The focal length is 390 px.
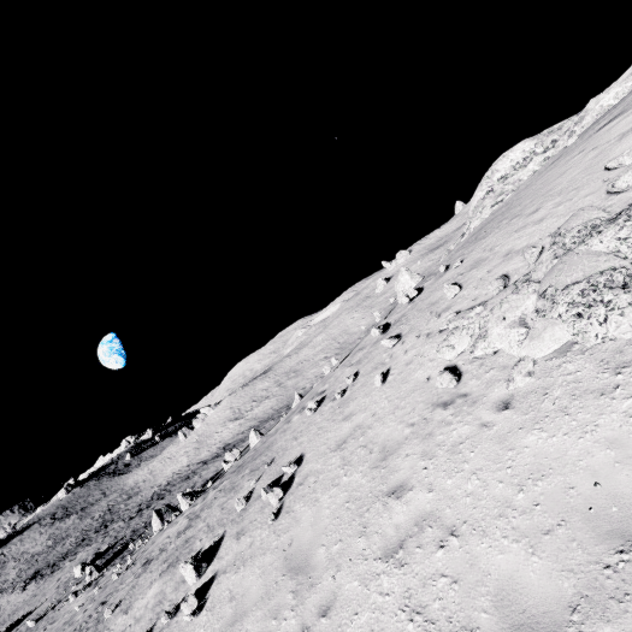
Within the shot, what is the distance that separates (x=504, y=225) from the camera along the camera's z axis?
41.3ft

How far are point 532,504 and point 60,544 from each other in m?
86.1

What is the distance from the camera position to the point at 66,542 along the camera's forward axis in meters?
67.3

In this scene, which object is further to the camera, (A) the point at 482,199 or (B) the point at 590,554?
(A) the point at 482,199

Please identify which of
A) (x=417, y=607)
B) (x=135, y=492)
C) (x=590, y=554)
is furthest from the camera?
(x=135, y=492)

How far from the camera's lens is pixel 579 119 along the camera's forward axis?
56.8ft

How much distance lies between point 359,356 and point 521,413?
357 inches

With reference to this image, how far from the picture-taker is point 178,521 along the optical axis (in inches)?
817

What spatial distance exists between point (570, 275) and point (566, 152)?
35.6 feet

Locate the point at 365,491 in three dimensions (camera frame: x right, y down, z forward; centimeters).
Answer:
(98, 341, 740)

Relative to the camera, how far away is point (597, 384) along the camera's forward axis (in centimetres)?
512

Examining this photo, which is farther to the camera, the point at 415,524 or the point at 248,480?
the point at 248,480

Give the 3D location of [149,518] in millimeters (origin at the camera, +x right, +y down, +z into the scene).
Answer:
(-18115, 22336, 43630)

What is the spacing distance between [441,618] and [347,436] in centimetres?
552

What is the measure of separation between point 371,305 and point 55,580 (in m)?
61.5

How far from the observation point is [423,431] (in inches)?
291

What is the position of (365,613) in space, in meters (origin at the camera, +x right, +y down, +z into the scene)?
(0.69, 4.08, 5.23)

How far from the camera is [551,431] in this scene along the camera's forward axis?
513 centimetres

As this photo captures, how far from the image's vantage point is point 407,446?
7446mm

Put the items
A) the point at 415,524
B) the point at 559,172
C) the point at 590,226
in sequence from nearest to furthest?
the point at 415,524, the point at 590,226, the point at 559,172

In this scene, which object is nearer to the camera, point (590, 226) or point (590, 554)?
point (590, 554)

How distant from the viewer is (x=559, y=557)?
12.9ft

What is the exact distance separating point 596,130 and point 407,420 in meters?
13.0
